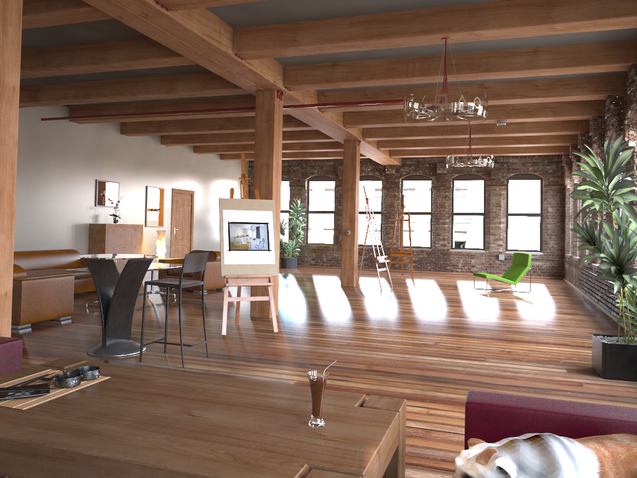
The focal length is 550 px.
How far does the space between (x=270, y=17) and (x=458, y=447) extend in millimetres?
4403

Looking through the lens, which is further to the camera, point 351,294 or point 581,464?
point 351,294

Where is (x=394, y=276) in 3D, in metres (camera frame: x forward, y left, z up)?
(14.27, -1.96, -1.63)

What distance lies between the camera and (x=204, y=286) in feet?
32.8

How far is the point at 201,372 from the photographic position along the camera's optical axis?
4.63 metres

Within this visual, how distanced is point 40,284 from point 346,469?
5.99 metres

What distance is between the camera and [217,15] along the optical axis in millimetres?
5655

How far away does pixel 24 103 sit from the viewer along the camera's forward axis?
29.0ft

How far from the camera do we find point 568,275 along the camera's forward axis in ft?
44.6

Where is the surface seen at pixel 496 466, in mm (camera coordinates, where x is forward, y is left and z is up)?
(1567, -505, -719)

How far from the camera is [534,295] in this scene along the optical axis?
10.8 metres

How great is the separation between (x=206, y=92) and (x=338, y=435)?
6.72 meters

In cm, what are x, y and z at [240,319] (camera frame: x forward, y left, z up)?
(726, 103, -140)

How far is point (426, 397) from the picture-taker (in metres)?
4.08

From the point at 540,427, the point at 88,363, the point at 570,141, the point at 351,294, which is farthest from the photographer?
the point at 570,141

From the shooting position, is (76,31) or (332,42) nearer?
(332,42)

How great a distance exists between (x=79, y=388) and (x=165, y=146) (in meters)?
11.6

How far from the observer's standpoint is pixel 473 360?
5.26 metres

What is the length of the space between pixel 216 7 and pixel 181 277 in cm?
268

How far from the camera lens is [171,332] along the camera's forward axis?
6287 millimetres

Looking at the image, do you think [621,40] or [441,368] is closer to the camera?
[441,368]

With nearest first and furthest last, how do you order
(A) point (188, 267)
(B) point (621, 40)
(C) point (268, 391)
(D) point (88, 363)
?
(C) point (268, 391), (D) point (88, 363), (A) point (188, 267), (B) point (621, 40)

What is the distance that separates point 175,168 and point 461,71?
887 centimetres
